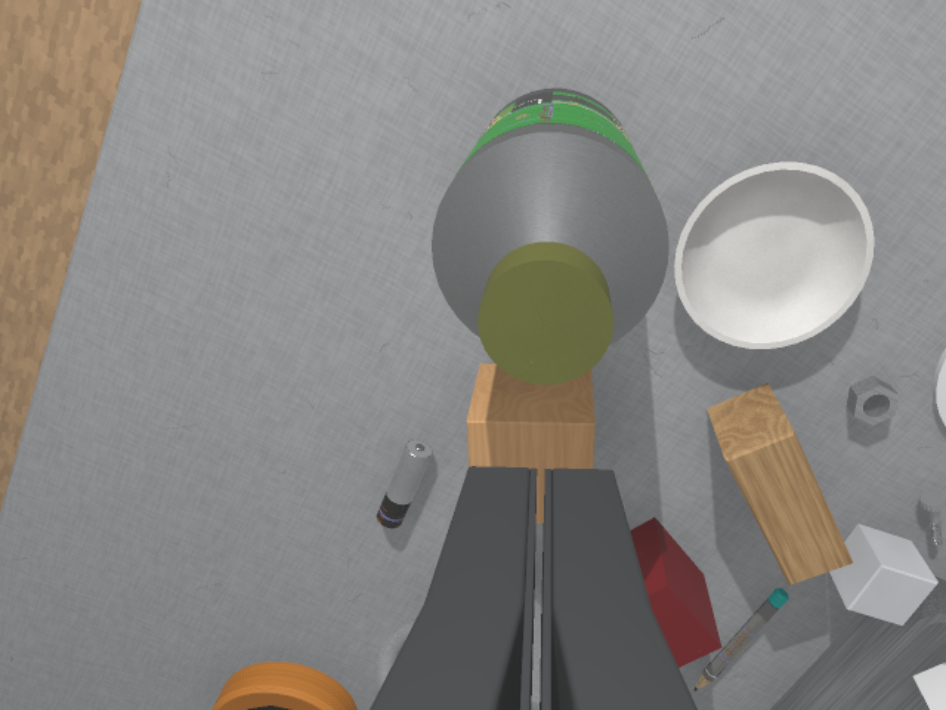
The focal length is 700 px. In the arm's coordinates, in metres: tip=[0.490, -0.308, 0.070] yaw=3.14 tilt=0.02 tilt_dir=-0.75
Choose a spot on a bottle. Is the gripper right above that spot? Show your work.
Bottle: pixel (552, 212)
Going straight down, the gripper lands at: (549, 327)
Error right in the picture ≈ 0.000 m
Error up in the picture ≈ 0.019 m
Picture right, in the arm's axes = (cos(yaw), sin(yaw)) = (cos(3.14), sin(3.14)) = (-1.000, 0.002)
Picture up, in the arm's axes = (-sin(yaw), cos(yaw)) = (-0.002, -1.000)
Move = error right × picture right + error up × picture up = 0.000 × (-1.000, 0.002) + 0.019 × (-0.002, -1.000) = (0.000, -0.019) m
New position = tip + move = (0.490, -0.308) + (0.000, -0.019) = (0.490, -0.327) m
Length of the move = √(0.000² + (-0.019)²) = 0.019 m
Lined up (within 0.02 m)? 0.019 < 0.02, so yes
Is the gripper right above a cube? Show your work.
Cube: pixel (531, 425)
Going straight down, the gripper lands at: (549, 327)
Error right in the picture ≈ -0.008 m
Error up in the picture ≈ -0.093 m
Picture right, in the arm's axes = (cos(yaw), sin(yaw)) = (cos(3.14), sin(3.14)) = (-1.000, 0.002)
Picture up, in the arm's axes = (-sin(yaw), cos(yaw)) = (-0.002, -1.000)
Move = error right × picture right + error up × picture up = -0.008 × (-1.000, 0.002) + (-0.093) × (-0.002, -1.000) = (0.008, 0.093) m
New position = tip + move = (0.490, -0.308) + (0.008, 0.093) = (0.498, -0.215) m
Length of the move = √(0.008² + 0.093²) = 0.093 m
Lined up (within 0.02 m)? 0.093 ≥ 0.02, so no
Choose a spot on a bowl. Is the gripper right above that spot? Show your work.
Bowl: pixel (773, 255)
Going straight down, the gripper lands at: (549, 327)
Error right in the picture ≈ 0.096 m
Error up in the picture ≈ -0.033 m (measured parallel to the ground, though from here the point appears above the landing spot)
Picture right, in the arm's axes = (cos(yaw), sin(yaw)) = (cos(3.14), sin(3.14)) = (-1.000, 0.002)
Picture up, in the arm's axes = (-sin(yaw), cos(yaw)) = (-0.002, -1.000)
Move = error right × picture right + error up × picture up = 0.096 × (-1.000, 0.002) + (-0.033) × (-0.002, -1.000) = (-0.096, 0.033) m
New position = tip + move = (0.490, -0.308) + (-0.096, 0.033) = (0.394, -0.275) m
Length of the move = √((-0.096)² + 0.033²) = 0.102 m
Lined up (within 0.02 m)? 0.102 ≥ 0.02, so no
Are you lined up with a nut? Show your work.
Nut: pixel (880, 407)
Going straight down, the gripper lands at: (549, 327)
Error right in the picture ≈ 0.159 m
Error up in the picture ≈ -0.108 m
Picture right, in the arm's axes = (cos(yaw), sin(yaw)) = (cos(3.14), sin(3.14)) = (-1.000, 0.002)
Picture up, in the arm's axes = (-sin(yaw), cos(yaw)) = (-0.002, -1.000)
Move = error right × picture right + error up × picture up = 0.159 × (-1.000, 0.002) + (-0.108) × (-0.002, -1.000) = (-0.159, 0.108) m
New position = tip + move = (0.490, -0.308) + (-0.159, 0.108) = (0.331, -0.200) m
Length of the move = √((-0.159)² + 0.108²) = 0.192 m
Lined up (within 0.02 m)? 0.192 ≥ 0.02, so no
